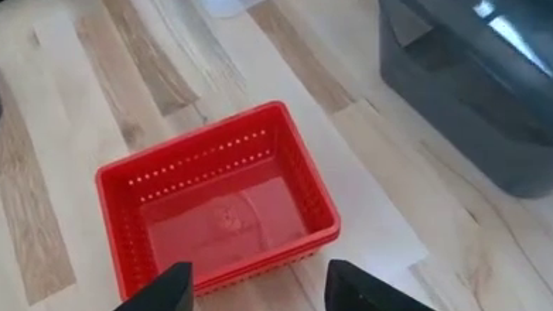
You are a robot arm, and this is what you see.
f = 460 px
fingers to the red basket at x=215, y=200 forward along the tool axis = 275 mm
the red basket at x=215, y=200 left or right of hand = left
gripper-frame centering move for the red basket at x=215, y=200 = 11 mm to the left / 81 mm down
